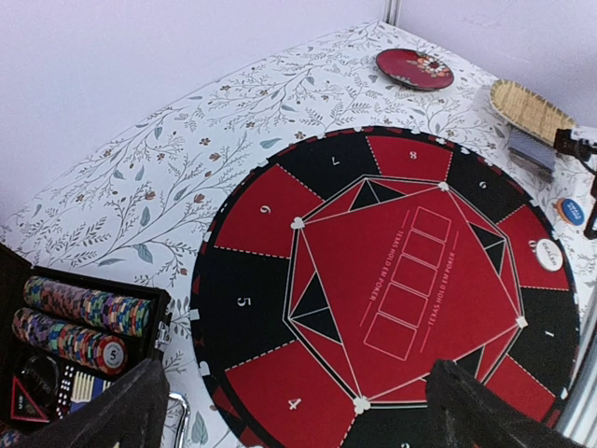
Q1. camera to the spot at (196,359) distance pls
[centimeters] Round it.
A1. 28 centimeters

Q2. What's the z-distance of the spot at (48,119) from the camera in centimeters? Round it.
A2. 36 centimeters

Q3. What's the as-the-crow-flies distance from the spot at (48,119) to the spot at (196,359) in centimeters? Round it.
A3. 41 centimeters

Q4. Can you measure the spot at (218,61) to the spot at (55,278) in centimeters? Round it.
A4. 45 centimeters

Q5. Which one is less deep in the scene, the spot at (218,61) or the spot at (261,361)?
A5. the spot at (261,361)

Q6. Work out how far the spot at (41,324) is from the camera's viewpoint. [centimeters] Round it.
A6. 25 centimeters

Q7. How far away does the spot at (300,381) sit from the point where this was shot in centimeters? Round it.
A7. 27 centimeters

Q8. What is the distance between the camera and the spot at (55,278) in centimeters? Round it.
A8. 30 centimeters

